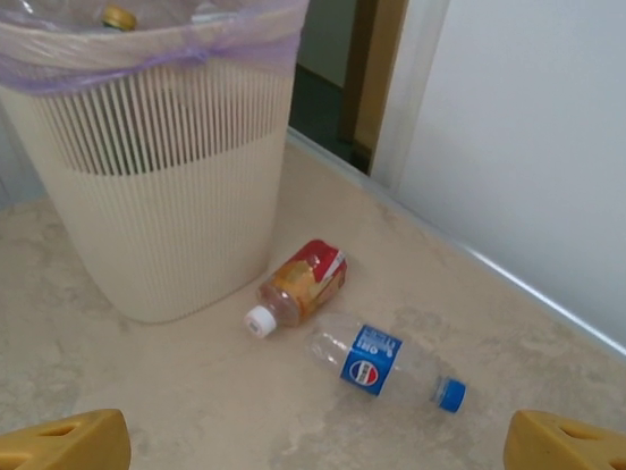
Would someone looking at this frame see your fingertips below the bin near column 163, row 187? Yes.
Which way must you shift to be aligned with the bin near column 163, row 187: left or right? Left.
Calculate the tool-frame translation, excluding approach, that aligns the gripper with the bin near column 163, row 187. Left: 12.0cm / down: 2.6cm.
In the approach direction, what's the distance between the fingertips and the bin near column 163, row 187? 26.5cm.
